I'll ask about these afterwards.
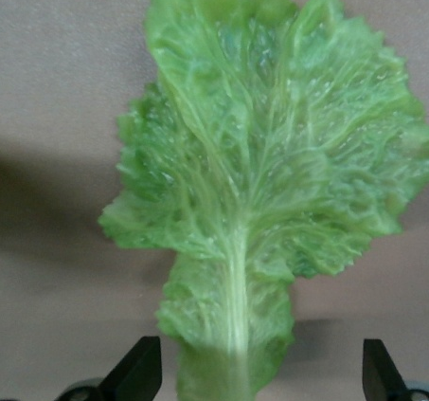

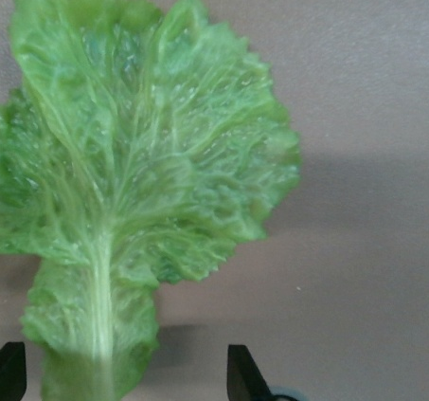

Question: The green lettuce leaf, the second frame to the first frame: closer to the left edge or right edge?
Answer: right edge

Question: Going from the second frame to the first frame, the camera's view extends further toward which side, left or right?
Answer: left

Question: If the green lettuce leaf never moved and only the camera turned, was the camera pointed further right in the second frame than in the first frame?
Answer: yes

